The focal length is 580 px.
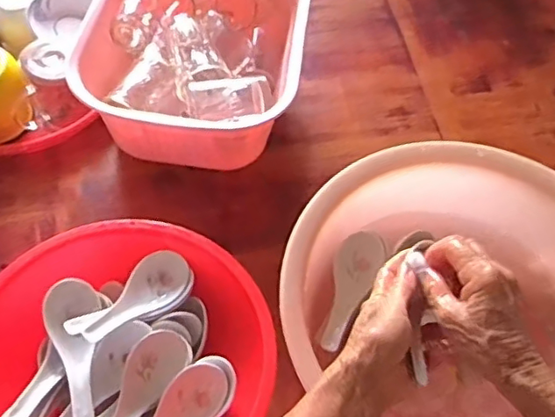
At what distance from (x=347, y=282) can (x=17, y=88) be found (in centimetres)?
41.1

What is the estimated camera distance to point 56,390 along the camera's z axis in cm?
47.8

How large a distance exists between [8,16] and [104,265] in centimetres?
38.4

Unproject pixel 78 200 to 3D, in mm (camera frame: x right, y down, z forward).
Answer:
(-216, -8, 630)

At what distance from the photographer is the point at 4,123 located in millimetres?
635

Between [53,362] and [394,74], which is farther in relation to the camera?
[394,74]

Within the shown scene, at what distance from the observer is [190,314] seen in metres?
0.517

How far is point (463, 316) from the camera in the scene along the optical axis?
1.369 ft

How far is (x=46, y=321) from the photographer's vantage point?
1.602 ft

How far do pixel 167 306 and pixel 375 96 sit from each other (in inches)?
15.59

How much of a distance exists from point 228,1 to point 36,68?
0.795 feet

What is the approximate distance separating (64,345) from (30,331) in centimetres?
3.2

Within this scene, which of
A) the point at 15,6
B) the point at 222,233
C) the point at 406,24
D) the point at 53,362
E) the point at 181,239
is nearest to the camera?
the point at 53,362

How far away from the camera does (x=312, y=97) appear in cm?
73.5

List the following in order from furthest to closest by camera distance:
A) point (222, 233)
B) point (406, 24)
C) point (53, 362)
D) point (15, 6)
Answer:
point (406, 24) > point (15, 6) > point (222, 233) > point (53, 362)

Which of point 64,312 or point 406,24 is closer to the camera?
point 64,312

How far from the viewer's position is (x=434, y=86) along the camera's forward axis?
0.768 m

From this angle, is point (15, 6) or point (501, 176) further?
point (15, 6)

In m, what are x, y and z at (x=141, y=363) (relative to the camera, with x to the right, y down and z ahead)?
(-0.116, 0.132, 0.489)

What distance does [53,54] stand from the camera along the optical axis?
0.648 m

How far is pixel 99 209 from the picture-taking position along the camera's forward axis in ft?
2.052

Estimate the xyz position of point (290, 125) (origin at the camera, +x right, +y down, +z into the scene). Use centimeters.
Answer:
(1.6, -10.0, 71.3)

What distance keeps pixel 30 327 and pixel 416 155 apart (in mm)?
383
